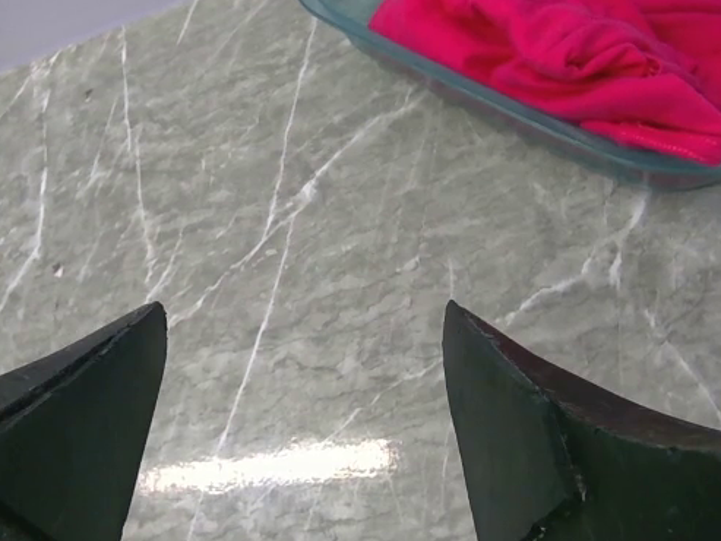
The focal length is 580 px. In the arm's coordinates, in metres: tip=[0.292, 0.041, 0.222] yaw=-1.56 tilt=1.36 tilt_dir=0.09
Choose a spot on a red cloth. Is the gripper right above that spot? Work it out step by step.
Red cloth: at (655, 65)
Where the gripper would land: (452, 440)
Offset right in the image ≈ 0.132 m
Offset up in the image ≈ 0.157 m
Image right, in the arm's axes = (cos(yaw), sin(yaw)) = (cos(-1.56), sin(-1.56)) = (0.011, -1.000)
Image up, in the arm's axes = (-sin(yaw), cos(yaw)) = (1.000, 0.011)
Move = offset right · image right + offset up · image up = 0.132 · (0.011, -1.000) + 0.157 · (1.000, 0.011) = (0.158, -0.130) m
Goal = tip + move = (0.292, 0.041) + (0.158, -0.130) = (0.450, -0.089) m
Distance to move = √(0.158² + (-0.130)²) = 0.205 m
Lined up (within 0.02 m)? 0.205 ≥ 0.02, so no
